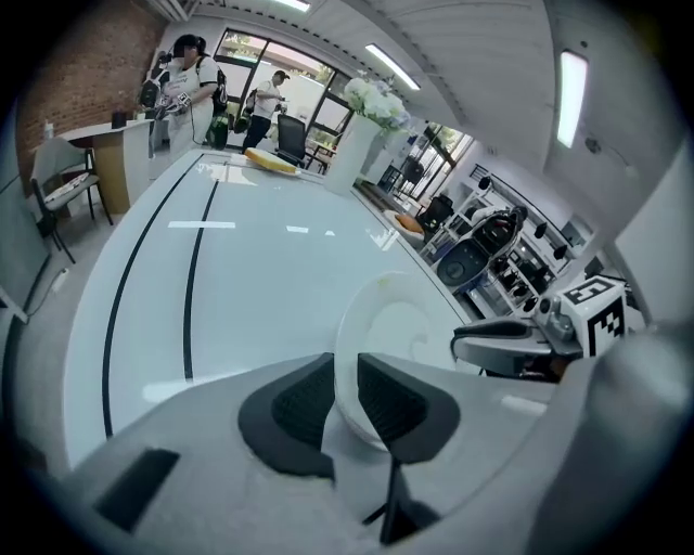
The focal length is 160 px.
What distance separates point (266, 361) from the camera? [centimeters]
11.4 cm.
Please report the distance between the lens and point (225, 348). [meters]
0.104 m.
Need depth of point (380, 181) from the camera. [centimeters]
462.8 cm.
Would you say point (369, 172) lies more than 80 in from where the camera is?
Yes.
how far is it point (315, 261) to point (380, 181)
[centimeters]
533.5 cm.
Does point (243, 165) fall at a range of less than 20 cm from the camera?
No.
